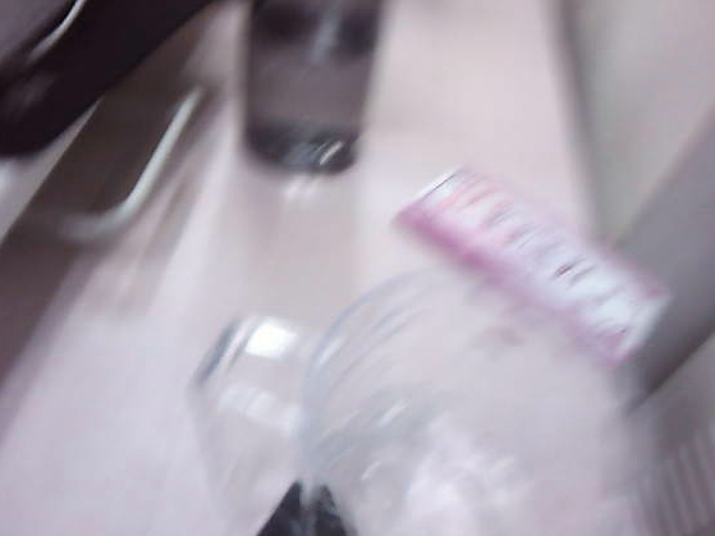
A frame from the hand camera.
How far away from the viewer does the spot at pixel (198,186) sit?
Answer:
29.8cm
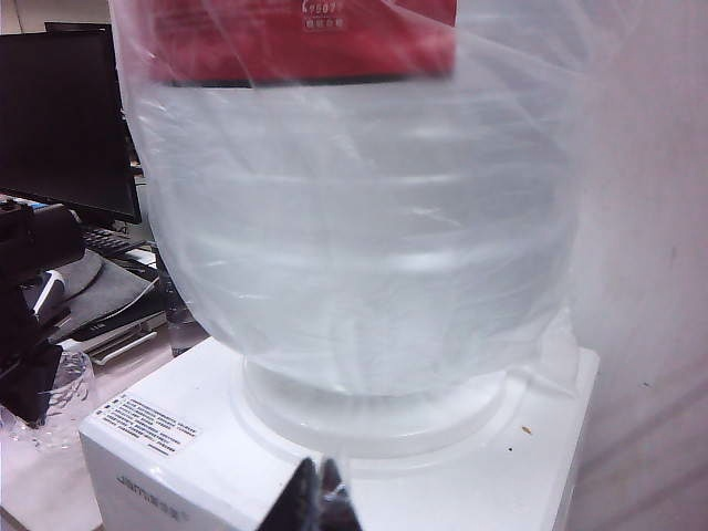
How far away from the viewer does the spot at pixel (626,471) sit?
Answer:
47.0cm
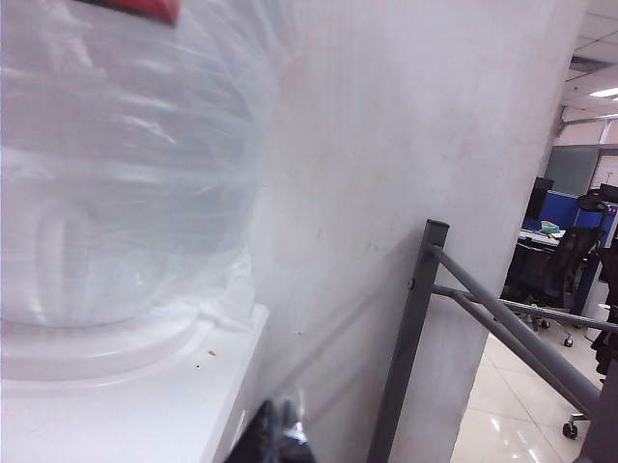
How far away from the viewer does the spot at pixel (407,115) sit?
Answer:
44.8cm
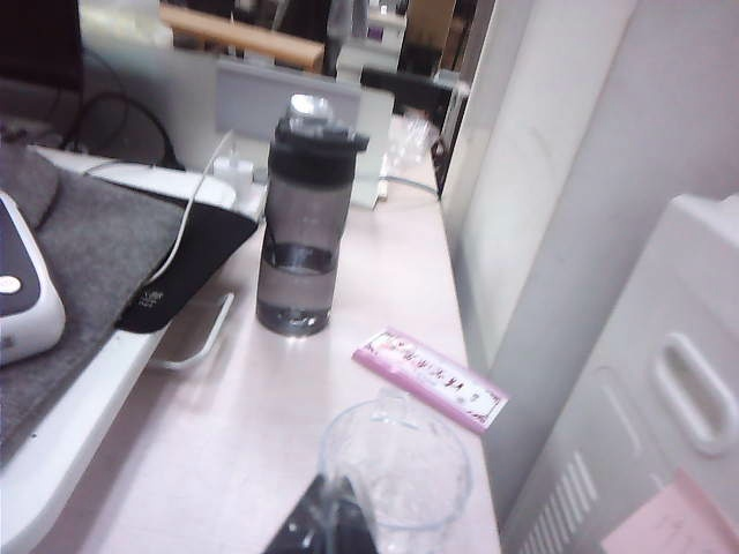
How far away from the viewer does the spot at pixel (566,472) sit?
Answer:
47.5cm
